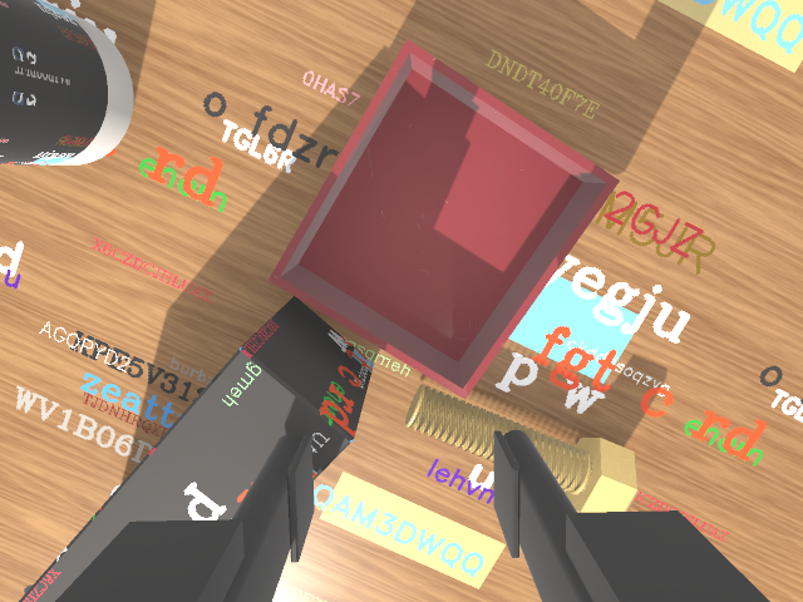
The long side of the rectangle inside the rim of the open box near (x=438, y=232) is 7.2 centimetres.
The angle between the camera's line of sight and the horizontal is 77 degrees.
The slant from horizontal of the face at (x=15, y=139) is 90 degrees.
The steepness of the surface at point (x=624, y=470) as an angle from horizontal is 60 degrees.
